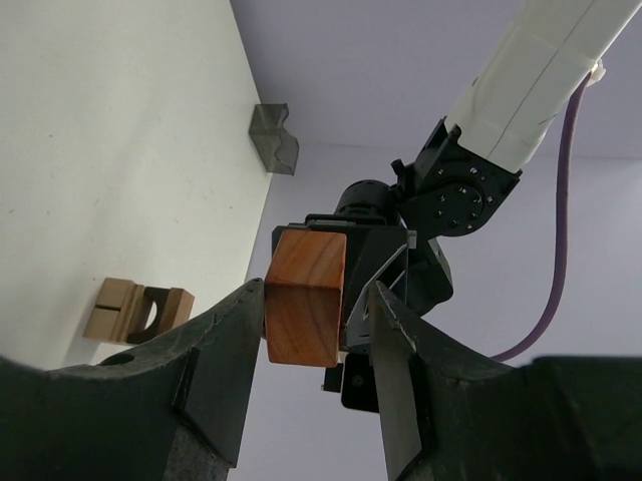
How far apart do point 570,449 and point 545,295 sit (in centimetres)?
84.1

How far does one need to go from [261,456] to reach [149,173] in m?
0.51

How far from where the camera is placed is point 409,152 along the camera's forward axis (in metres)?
0.95

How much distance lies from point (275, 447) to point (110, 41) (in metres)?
0.65

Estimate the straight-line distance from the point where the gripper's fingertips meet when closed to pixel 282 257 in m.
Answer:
0.02

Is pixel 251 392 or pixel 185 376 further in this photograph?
pixel 251 392

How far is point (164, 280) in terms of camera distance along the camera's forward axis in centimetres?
52.0

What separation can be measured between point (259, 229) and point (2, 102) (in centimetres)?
61.3

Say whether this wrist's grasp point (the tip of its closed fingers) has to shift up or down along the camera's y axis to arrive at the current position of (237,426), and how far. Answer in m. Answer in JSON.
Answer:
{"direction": "down", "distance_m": 0.035}

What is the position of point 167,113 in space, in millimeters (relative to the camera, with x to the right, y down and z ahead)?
(-204, -157, 493)

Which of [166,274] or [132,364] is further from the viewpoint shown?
[166,274]

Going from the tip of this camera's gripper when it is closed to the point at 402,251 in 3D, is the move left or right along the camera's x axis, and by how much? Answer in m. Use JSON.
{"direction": "right", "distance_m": 0.044}

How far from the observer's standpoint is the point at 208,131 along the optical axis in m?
0.61

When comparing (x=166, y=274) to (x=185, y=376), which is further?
(x=166, y=274)

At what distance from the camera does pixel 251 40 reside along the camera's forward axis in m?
0.74

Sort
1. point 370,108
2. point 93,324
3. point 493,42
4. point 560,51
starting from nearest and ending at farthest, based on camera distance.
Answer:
point 560,51 → point 93,324 → point 493,42 → point 370,108

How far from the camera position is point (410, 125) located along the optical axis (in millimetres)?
881

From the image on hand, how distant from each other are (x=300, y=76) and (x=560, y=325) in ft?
2.31

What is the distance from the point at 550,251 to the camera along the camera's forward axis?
31.56 inches

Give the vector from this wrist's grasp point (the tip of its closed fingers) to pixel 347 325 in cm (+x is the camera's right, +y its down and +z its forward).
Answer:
(1.3, 1.8, 1.9)

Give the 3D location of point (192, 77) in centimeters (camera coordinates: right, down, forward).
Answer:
(-19.1, -22.4, 54.5)

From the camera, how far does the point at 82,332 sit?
38.3cm

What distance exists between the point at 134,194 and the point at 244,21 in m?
0.44

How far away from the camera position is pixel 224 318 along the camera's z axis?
0.332 feet

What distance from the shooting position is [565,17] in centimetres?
22.1

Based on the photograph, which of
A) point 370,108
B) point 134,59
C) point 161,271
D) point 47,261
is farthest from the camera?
point 370,108

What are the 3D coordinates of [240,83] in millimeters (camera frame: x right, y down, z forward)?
(-162, -281, 713)
